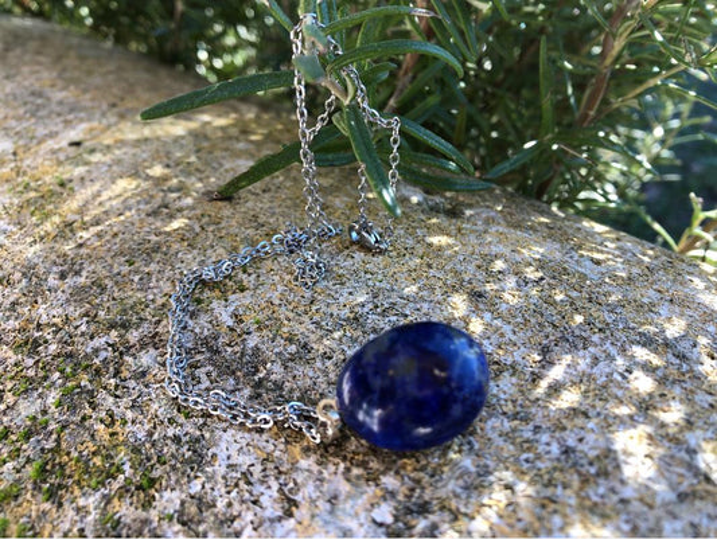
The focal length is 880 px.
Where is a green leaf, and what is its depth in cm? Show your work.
Pixel: (219, 93)
Edge pixels: (140, 114), (292, 74)
Span in pixels = √((292 - 140)² + (114 - 74)²) = 157 px
True span ≈ 2.4 cm
Distance = focal length × true span / span in pixels = 880 × 2.4 / 157 = 13.5 cm
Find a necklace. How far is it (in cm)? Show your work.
Pixel: (388, 364)
Edge pixels: (291, 34), (384, 445)
Span in pixels = √((384 - 291)² + (445 - 34)²) = 421 px
True span ≈ 5.5 cm
Distance = focal length × true span / span in pixels = 880 × 5.5 / 421 = 11.5 cm
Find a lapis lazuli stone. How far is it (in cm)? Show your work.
Pixel: (413, 386)
Edge pixels: (339, 411), (486, 362)
Span in pixels = √((486 - 339)² + (411 - 362)²) = 155 px
True span ≈ 2.0 cm
Distance = focal length × true span / span in pixels = 880 × 2.0 / 155 = 11.4 cm
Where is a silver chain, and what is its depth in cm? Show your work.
Pixel: (306, 269)
Edge pixels: (229, 418), (354, 67)
Span in pixels = √((354 - 229)² + (418 - 67)²) = 373 px
True span ≈ 5.7 cm
Distance = focal length × true span / span in pixels = 880 × 5.7 / 373 = 13.4 cm
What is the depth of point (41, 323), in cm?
13.5
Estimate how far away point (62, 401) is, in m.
0.124
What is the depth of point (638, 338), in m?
0.130
